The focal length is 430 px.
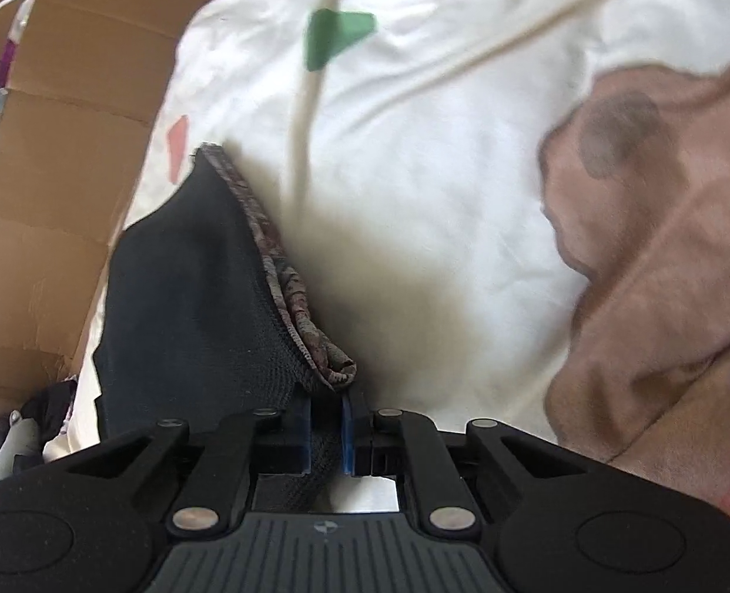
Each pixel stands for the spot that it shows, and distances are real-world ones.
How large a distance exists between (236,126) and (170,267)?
133 millimetres

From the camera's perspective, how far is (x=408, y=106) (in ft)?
0.614

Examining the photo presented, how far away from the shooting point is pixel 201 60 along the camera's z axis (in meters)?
0.355

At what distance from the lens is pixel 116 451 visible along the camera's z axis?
0.071 m

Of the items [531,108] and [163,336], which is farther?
[163,336]

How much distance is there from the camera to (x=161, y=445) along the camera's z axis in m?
0.074

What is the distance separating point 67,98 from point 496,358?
1.781ft

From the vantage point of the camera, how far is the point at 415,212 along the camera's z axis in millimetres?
183

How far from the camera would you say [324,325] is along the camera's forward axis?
21.1cm

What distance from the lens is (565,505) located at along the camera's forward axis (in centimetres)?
5.9

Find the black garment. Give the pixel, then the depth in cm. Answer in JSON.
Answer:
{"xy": [192, 302], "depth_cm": 20.8}

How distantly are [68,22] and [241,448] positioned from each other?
0.517 m

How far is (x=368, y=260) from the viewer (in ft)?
0.649

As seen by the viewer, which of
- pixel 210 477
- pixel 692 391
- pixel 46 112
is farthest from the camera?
pixel 46 112

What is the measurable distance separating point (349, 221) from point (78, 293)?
24.70 inches

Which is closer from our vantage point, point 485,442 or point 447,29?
point 485,442

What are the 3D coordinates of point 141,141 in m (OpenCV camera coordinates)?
(-0.290, -0.205, 0.496)

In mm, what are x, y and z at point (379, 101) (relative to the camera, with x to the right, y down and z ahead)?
(8, -95, 199)
